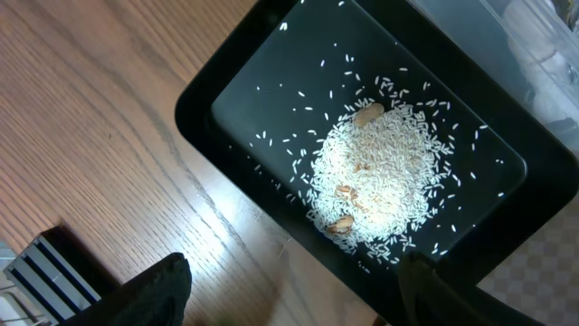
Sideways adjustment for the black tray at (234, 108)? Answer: Lining my fingers up with the black tray at (234, 108) takes a sideways move of 5.1 cm to the left.
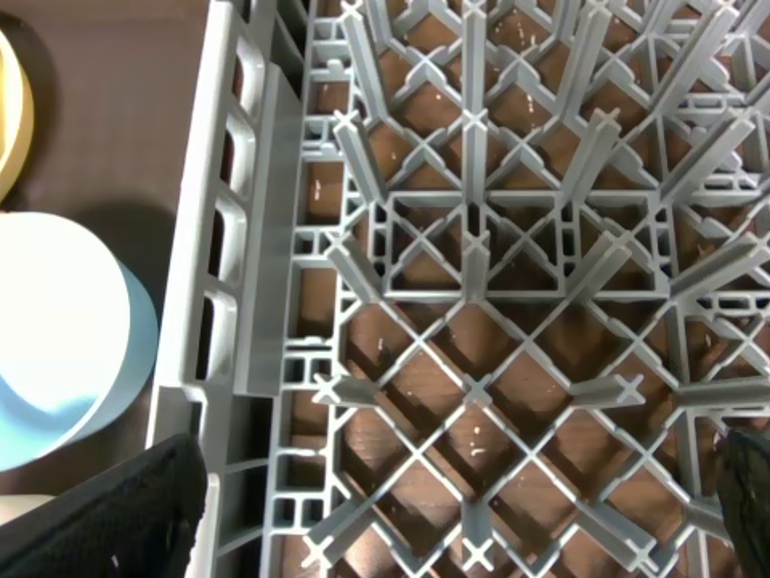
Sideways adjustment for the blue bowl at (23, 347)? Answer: Lining my fingers up with the blue bowl at (23, 347) takes a sideways move of 23.1 cm to the left.
